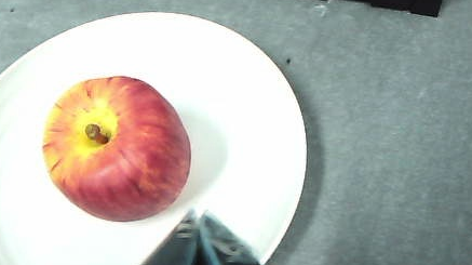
Input: distance camera the apple at 116,146
Report lengths in mm.
Output: 217 millimetres
Input: Give me the width of the apple at 116,146, please. Report lengths in mm.
Output: 69 millimetres
